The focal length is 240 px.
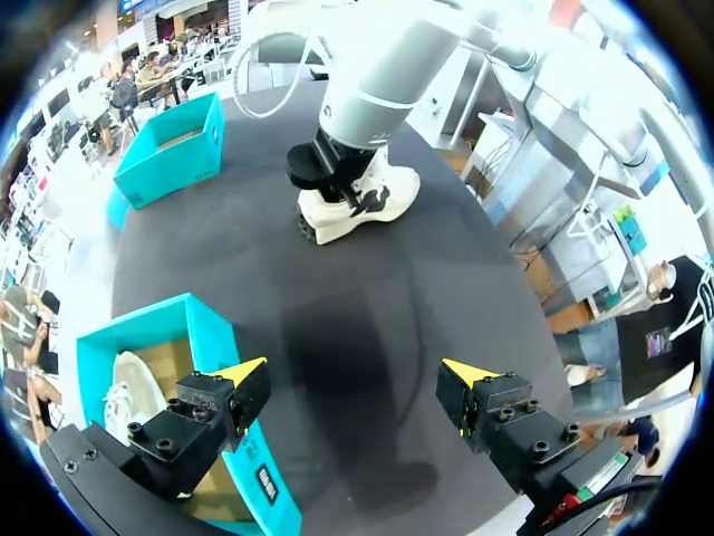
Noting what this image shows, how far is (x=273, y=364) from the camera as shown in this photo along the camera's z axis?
0.342 m

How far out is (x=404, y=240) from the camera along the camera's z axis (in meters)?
0.475

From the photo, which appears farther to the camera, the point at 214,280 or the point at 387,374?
the point at 214,280

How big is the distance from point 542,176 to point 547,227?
0.233 metres

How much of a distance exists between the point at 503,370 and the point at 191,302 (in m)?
0.533

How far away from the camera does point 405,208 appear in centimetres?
48.6

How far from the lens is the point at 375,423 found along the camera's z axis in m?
0.317

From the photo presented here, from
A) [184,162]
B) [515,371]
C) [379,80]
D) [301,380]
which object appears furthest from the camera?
[184,162]

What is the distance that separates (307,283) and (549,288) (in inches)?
73.55

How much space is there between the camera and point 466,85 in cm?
139.9

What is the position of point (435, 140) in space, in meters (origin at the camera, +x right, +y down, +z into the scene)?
(0.777, -1.285, 1.925)

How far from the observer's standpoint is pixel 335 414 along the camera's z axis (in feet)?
1.043

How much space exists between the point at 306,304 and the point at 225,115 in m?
0.847

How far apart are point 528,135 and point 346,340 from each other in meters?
0.901

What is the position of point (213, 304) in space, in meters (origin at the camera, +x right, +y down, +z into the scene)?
(-0.256, 0.056, 0.370)

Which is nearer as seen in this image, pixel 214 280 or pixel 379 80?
pixel 379 80

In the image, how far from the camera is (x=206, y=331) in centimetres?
25.5

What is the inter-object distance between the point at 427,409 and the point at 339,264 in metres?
0.302

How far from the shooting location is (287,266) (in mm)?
420

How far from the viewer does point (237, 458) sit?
17.7 cm

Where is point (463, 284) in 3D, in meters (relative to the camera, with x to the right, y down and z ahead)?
(0.221, 0.022, 0.445)

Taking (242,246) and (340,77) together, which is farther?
(242,246)

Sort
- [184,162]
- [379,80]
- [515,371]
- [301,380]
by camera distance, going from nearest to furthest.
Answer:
[379,80] < [301,380] < [515,371] < [184,162]
